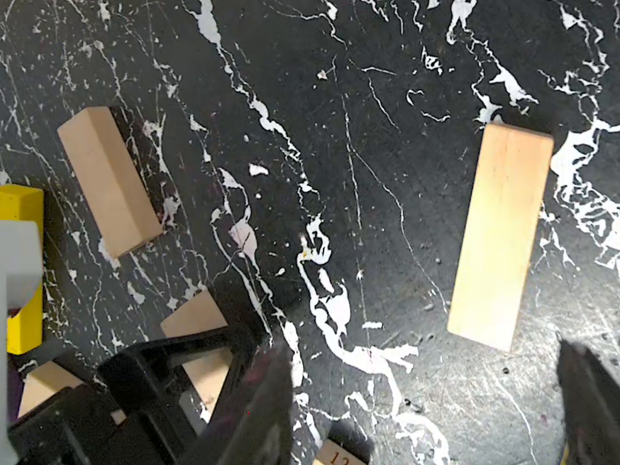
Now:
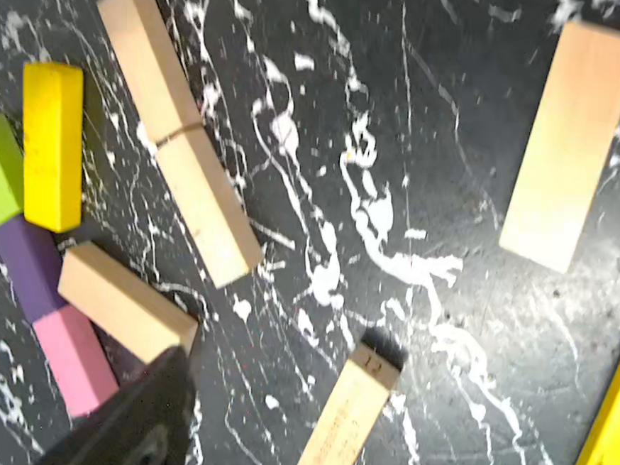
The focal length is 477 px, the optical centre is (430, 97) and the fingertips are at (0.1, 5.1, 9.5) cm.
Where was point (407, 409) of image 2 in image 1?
out of view
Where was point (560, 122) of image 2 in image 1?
[489, 214]
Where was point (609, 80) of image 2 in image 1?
[527, 173]
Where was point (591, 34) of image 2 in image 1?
[508, 133]
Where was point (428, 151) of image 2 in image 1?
[377, 245]
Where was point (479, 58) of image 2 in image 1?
[417, 157]
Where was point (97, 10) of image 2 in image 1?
[57, 132]
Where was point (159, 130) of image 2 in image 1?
[121, 245]
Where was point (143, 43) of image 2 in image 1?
[103, 163]
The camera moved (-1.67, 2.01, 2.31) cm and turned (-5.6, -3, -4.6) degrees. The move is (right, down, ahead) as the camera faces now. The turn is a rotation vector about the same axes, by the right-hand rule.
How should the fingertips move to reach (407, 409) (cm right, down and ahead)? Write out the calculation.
In image 1: out of view, so can't triangulate
Depth ≈ 24.1 cm
Right of the camera ≈ -1.1 cm
Down from the camera ≈ 14.7 cm
Offset = (right, down, depth) - fingertips = (-1.1, 14.7, 24.1) - (0.1, 5.1, 9.5) = (-1.2, 9.6, 14.6) cm
Between the fingers? no
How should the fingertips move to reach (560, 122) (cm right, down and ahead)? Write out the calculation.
In image 1: (489, 214)
Lens distortion: small
Without the rotation = (489, 214) rotated by (5.6, 3, 4.6) degrees = (506, 172)
Disparity in x = 506 - 560 = -54 px
Pixels from centre = 506 - 430 = 76 px
Depth = (focal length · move right - pixels from centre · move ahead) / disparity = (477 · (-1.67) - 76 · 2.31) / (-54) = (-796.59 - 175.56) / (-54) = -972.15 / (-54) = 18.0 cm
Right of the camera = (x - centre x) · depth / focal length = (560 - 430) · 18.0 / 477 = 4.9 cm
Down from the camera = (y - centre y) · depth / focal length = (122 - 97) · 18.0 / 477 = 0.9 cm
Offset = (right, down, depth) - fingertips = (4.9, 0.9, 18.0) - (0.1, 5.1, 9.5) = (4.8, -4.2, 8.5) cm
Between the fingers? no
